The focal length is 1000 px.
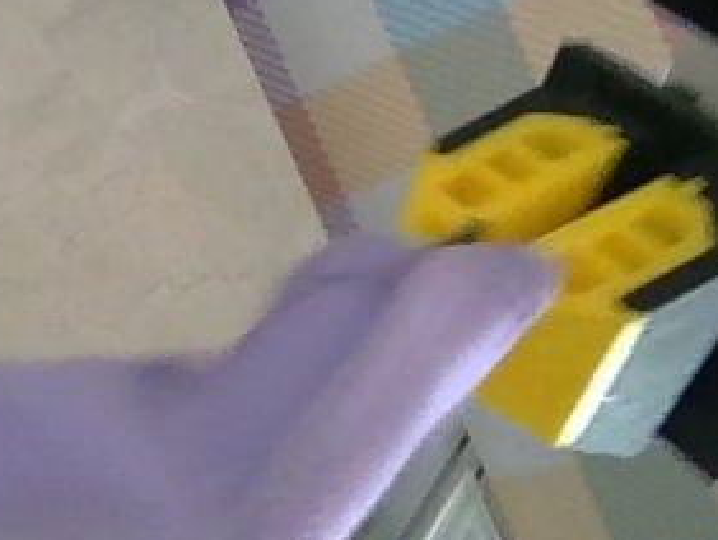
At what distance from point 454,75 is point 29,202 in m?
0.38

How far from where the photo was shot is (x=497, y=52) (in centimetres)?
74.5

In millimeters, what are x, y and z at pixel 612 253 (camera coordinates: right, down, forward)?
(48, -3, 202)

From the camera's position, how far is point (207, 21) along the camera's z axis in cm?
69.5

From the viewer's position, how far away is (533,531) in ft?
2.82

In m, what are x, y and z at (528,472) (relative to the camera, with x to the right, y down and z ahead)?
(0.133, 0.163, 0.846)

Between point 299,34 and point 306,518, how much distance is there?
29.15 inches

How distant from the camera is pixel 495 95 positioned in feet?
2.48

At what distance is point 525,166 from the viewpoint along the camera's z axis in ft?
0.72

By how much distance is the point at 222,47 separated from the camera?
27.65 inches

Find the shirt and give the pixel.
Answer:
[235, 436]

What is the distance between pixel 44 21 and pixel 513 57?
350mm

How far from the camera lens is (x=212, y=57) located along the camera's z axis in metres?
0.69

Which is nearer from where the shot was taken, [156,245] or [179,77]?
[156,245]

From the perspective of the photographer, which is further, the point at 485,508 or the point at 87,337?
the point at 485,508

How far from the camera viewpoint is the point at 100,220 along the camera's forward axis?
535mm

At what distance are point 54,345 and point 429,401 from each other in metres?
0.41
